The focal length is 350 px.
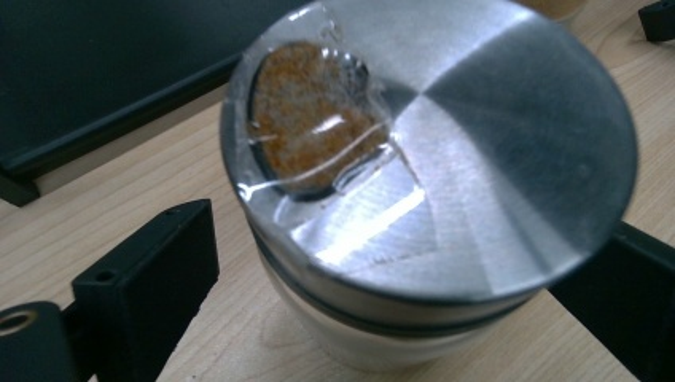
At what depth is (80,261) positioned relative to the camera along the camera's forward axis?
0.12 meters

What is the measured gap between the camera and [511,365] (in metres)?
0.11

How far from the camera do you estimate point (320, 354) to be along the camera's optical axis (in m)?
0.11

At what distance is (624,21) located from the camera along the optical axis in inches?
7.91

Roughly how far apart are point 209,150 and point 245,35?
7.2cm

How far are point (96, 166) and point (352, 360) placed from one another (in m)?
0.13

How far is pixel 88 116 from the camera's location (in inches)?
5.85

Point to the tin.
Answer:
[446,159]

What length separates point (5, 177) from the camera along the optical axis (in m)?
0.12

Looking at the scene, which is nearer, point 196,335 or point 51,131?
point 196,335

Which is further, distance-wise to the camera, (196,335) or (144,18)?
(144,18)

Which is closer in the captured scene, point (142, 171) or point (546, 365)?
point (546, 365)

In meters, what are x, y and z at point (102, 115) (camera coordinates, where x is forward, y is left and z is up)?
(0.148, 0.102, 0.033)

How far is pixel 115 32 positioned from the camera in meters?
0.18

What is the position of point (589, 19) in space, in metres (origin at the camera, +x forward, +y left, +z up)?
(0.202, -0.148, 0.101)

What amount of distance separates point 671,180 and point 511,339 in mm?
99

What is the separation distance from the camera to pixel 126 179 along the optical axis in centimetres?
14.0
